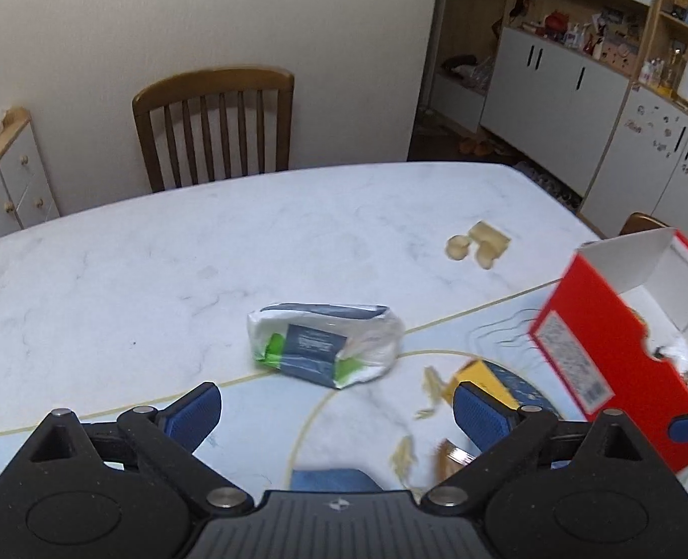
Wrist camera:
(1) What's the depth to the point at (460, 105)? Use a full sentence.
Solution: From the viewpoint of this photo, the point at (460, 105) is 2635 millimeters away.
(2) Which is the more faraway one, the point at (494, 173) or the point at (218, 106)? Use a full sentence.
Solution: Of the point at (494, 173) and the point at (218, 106), the more distant from the viewpoint is the point at (218, 106).
(3) the depth at the point at (170, 45)? Use a full sentence.
Solution: The z-distance from the camera to the point at (170, 45) is 809 millimeters.
(4) Estimate the distance from the camera to the point at (451, 466). Use a full sentence.
Solution: From the look of it, the point at (451, 466) is 231 millimeters from the camera.
